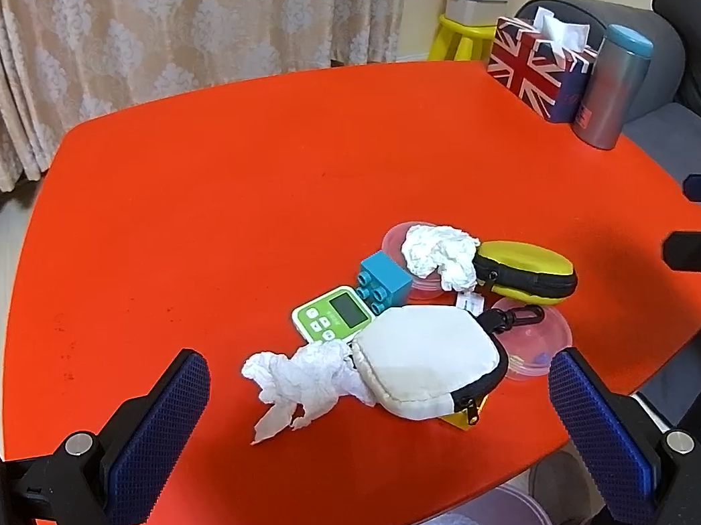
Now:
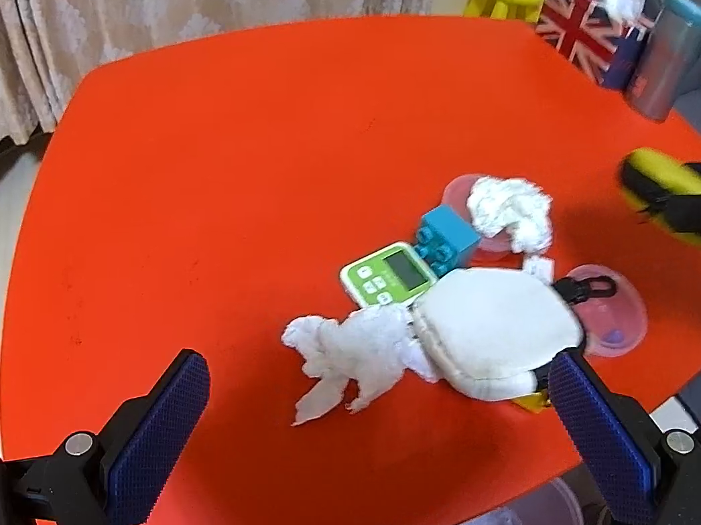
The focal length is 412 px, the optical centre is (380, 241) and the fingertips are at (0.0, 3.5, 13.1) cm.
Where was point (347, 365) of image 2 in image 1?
[294, 392]
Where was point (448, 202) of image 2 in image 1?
[385, 248]
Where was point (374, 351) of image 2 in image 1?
[315, 380]
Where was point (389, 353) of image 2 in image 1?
[328, 382]
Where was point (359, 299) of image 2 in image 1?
[307, 337]
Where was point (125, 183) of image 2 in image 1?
[108, 235]
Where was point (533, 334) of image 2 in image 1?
[457, 360]
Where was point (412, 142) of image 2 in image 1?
[362, 193]
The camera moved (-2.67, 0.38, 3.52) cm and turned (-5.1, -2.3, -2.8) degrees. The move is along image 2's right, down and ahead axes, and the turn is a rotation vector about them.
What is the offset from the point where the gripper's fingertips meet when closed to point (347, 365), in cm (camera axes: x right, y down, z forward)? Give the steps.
Match in image 1: (294, 392)
Lens distortion: too large to triangulate
Depth ≈ 18.3 cm
Right of the camera ≈ -1.5 cm
Down from the camera ≈ 5.7 cm
Offset = (right, down, depth) − fingertips = (-1.5, 5.7, 18.3) − (0.0, 3.5, 13.1) = (-1.5, 2.2, 5.2) cm
Would closing now pinch that exact spot? no
